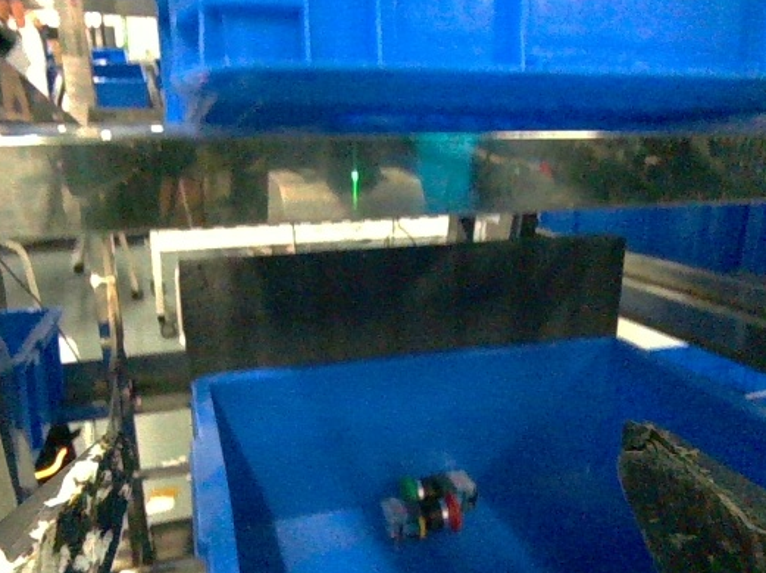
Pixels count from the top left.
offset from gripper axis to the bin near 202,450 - left by 10.0 centimeters, then down by 23.3 centimeters
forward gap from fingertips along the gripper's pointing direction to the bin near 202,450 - 24.6 centimeters
